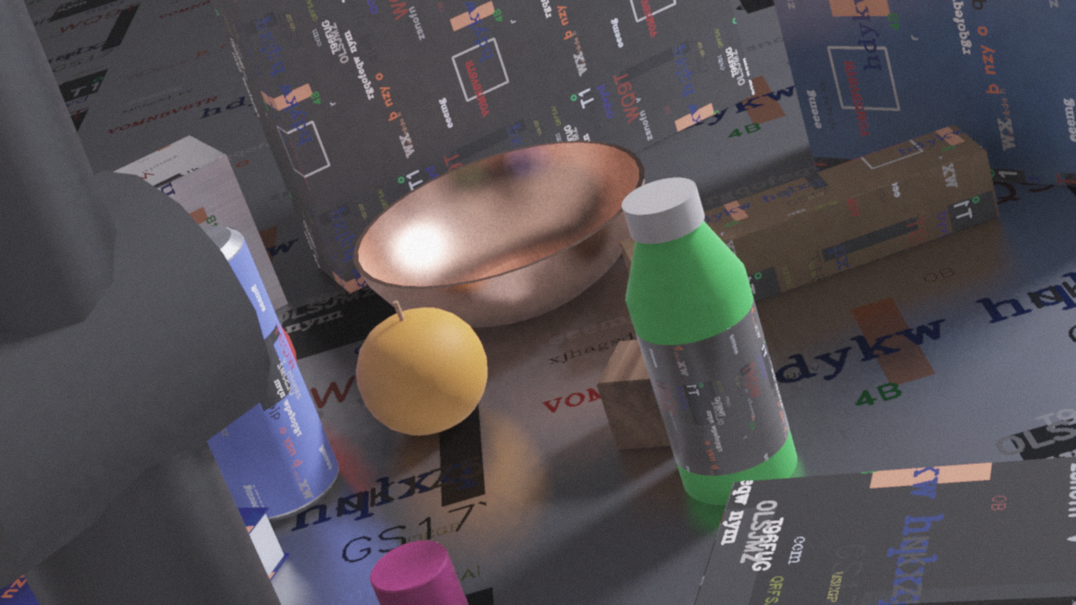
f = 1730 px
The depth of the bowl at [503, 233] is 994 mm.
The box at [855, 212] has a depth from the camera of 847 mm.
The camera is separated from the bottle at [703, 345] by 680 mm.
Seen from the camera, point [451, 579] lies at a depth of 656 mm.
